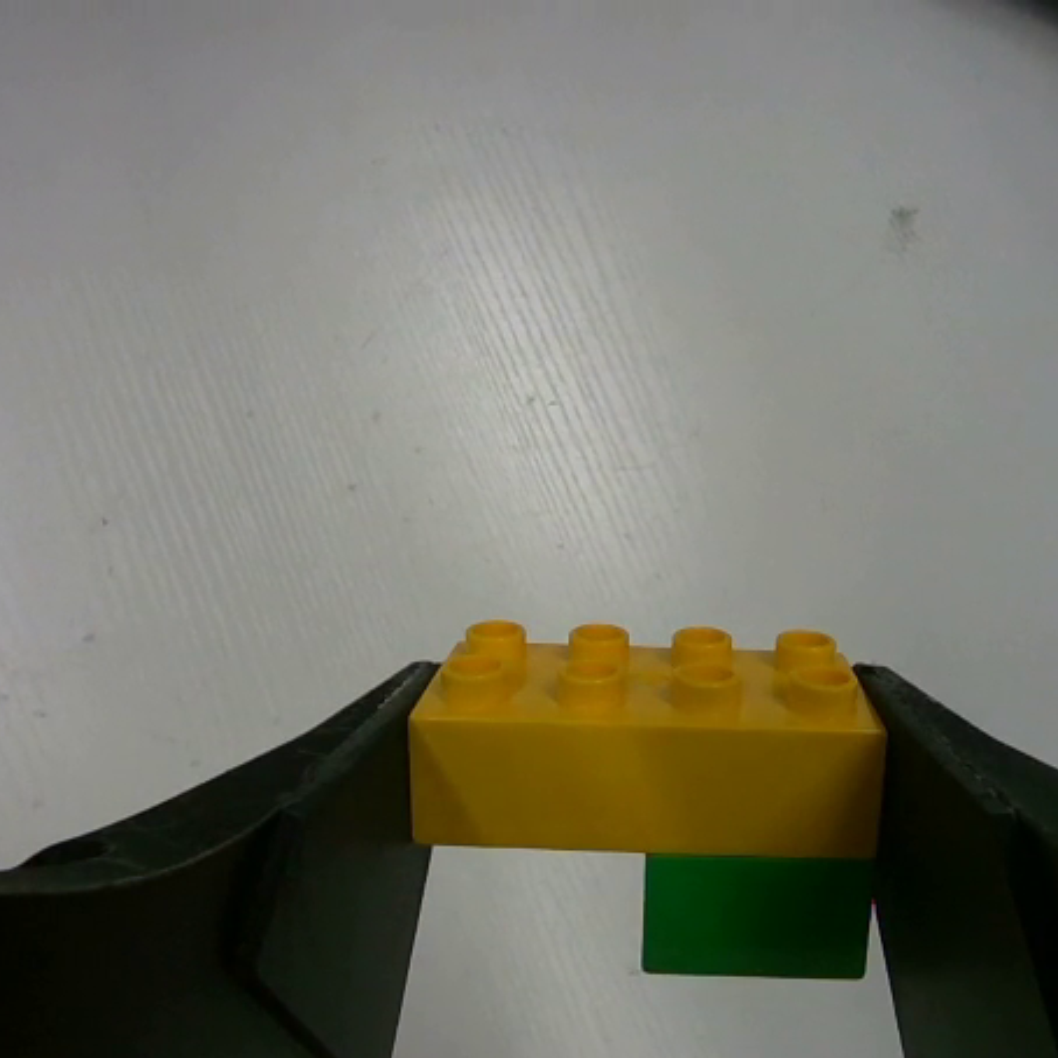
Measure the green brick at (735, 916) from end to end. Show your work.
Real size: about 3.0 cm
Edges: (644, 914), (867, 919)
Apparent size = sqrt((867 - 644)^2 + (919 - 914)^2) = 223 px
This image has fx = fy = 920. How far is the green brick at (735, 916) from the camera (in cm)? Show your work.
Distance = focal length * real size / apparent size = 920 * 3.0 / 223 = 12.4 cm
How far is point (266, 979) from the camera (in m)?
0.079
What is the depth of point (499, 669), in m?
0.128
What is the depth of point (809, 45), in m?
0.380
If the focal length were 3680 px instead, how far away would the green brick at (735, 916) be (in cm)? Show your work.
Distance = focal length * real size / apparent size = 3680 * 3.0 / 223 = 49.5 cm
